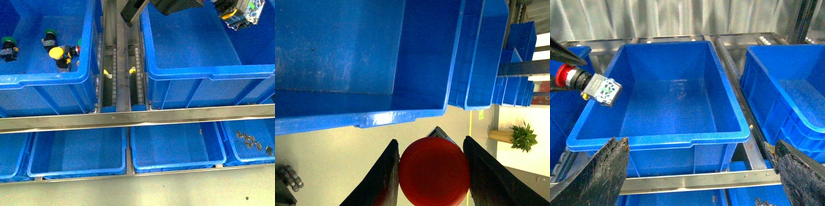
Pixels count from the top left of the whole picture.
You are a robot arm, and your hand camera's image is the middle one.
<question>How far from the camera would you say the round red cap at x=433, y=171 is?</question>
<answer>It's roughly 8.4 cm from the lens.</answer>
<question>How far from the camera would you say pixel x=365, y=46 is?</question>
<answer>It's roughly 39.4 cm from the lens.</answer>
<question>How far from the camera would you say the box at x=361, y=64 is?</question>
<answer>It's roughly 39.5 cm from the lens.</answer>
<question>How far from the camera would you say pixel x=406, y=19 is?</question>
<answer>It's roughly 45.3 cm from the lens.</answer>
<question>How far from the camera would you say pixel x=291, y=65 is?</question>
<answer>It's roughly 29.0 cm from the lens.</answer>
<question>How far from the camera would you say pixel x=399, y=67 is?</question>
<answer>It's roughly 47.0 cm from the lens.</answer>
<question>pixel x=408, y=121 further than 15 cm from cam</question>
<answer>Yes</answer>
